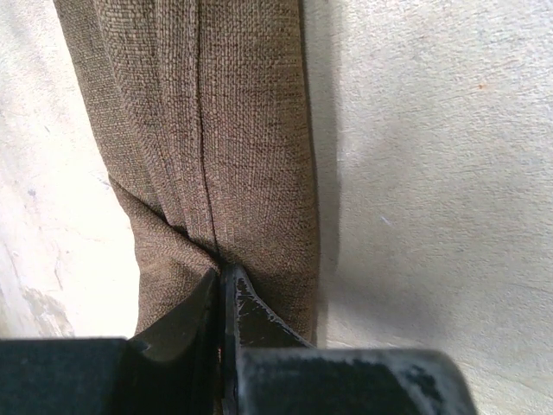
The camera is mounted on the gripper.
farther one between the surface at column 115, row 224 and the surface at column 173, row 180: surface at column 115, row 224
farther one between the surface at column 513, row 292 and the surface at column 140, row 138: surface at column 140, row 138
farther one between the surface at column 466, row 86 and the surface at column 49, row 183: surface at column 49, row 183
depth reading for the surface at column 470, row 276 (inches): 4.3
